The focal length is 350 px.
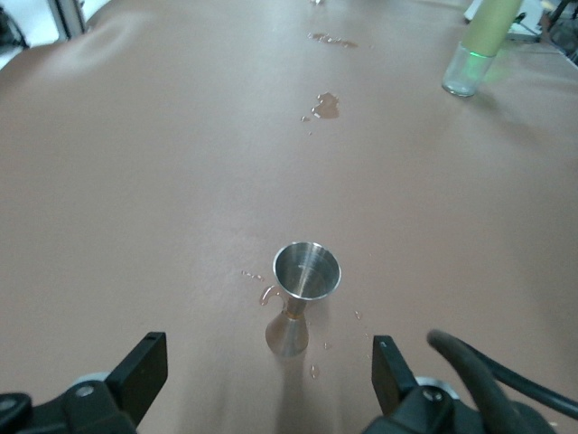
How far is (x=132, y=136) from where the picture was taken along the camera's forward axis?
0.496 metres

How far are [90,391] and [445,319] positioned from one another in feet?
1.150

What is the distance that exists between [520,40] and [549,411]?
107.4cm

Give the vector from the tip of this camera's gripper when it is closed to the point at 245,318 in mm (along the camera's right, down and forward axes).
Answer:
(-35, 33, 176)

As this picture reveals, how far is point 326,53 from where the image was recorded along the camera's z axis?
0.772m

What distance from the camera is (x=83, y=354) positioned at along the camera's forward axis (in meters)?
0.298

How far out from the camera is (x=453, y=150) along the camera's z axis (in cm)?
58.5

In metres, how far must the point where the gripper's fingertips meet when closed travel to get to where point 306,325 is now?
0.185

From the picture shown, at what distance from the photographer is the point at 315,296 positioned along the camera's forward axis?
25.4 centimetres

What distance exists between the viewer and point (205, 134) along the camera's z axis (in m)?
0.523

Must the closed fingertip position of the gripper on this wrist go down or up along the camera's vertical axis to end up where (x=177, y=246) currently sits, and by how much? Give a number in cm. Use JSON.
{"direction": "up", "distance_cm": 3.4}

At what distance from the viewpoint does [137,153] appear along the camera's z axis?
0.475 metres

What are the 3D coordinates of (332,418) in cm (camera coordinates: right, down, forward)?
(3.4, 16.5, 29.2)

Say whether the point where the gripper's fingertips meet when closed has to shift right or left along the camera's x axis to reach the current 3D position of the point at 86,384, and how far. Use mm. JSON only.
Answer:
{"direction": "left", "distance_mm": 53}

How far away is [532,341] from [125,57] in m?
0.758

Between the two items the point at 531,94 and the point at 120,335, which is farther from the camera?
the point at 531,94

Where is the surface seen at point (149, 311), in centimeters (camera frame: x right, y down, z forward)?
(-13.6, 8.6, 33.2)

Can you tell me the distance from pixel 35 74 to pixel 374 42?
28.14 inches

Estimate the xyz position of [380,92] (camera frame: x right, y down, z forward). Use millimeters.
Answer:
(174, -252, 685)

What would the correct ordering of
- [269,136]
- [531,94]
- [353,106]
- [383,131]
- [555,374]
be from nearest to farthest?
[555,374], [269,136], [383,131], [353,106], [531,94]

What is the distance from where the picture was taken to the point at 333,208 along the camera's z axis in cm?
45.6

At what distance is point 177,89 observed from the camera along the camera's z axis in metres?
0.594

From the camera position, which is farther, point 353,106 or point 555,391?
point 353,106

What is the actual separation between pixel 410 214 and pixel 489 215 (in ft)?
0.395

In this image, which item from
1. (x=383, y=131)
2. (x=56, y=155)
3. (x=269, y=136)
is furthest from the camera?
(x=383, y=131)

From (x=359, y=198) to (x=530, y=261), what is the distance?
0.750 feet

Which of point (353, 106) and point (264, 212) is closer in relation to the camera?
point (264, 212)
